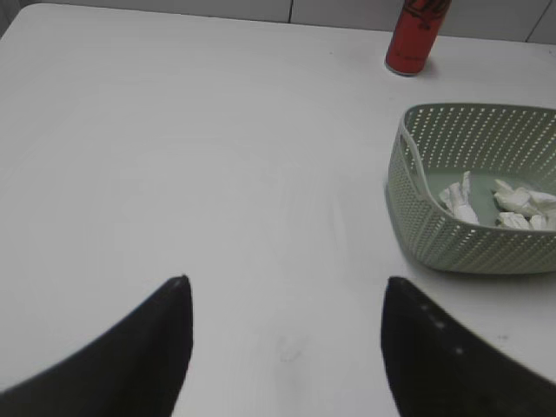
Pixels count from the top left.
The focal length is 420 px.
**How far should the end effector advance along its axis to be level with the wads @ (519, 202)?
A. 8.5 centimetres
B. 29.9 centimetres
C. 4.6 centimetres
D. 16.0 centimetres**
B.

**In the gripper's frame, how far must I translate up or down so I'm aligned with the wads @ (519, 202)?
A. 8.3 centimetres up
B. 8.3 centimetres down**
B.

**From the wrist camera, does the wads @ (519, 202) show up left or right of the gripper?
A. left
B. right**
B.

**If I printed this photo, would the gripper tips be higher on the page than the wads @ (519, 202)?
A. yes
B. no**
B.

